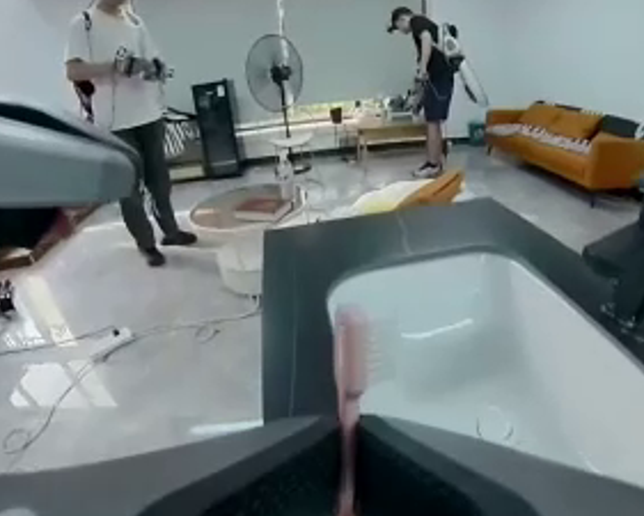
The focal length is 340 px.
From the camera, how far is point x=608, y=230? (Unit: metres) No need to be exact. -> About 1.91 m.
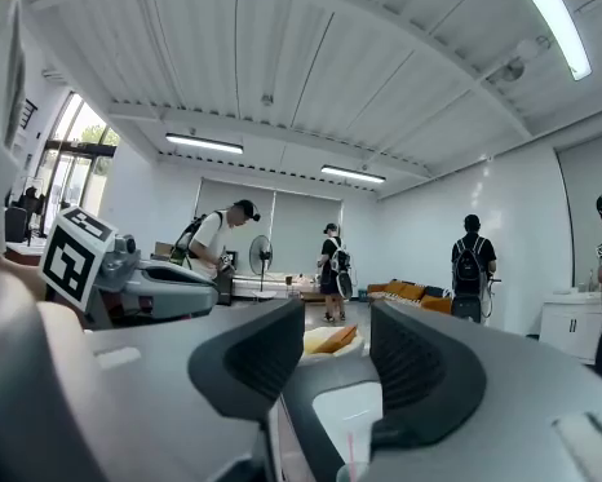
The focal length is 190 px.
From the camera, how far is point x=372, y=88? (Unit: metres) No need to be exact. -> About 1.44 m.
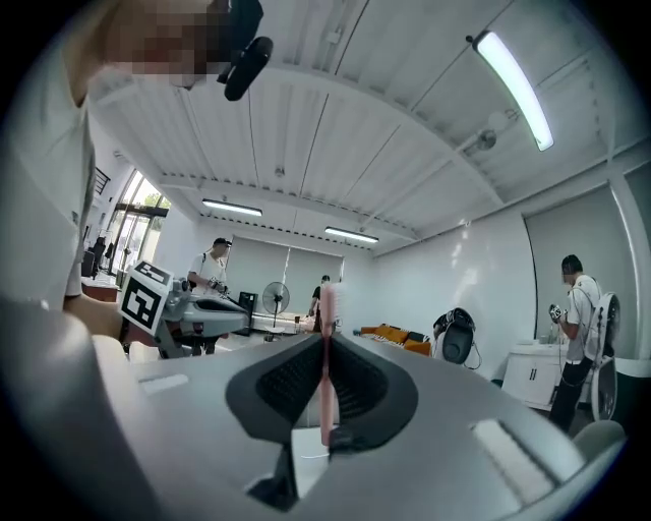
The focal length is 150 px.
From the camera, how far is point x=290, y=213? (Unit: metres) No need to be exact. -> About 3.15 m.
